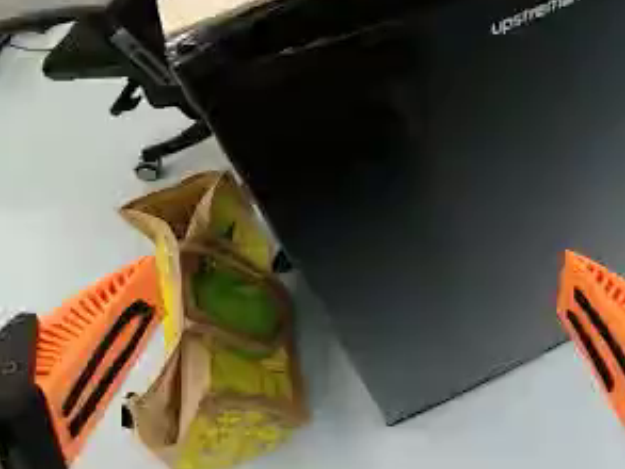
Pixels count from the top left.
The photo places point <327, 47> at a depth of 29.6 cm.
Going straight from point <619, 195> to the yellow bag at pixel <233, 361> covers 63.0 cm.
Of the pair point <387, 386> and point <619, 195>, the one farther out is point <387, 386>.
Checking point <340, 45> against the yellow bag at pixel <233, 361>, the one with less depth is point <340, 45>.
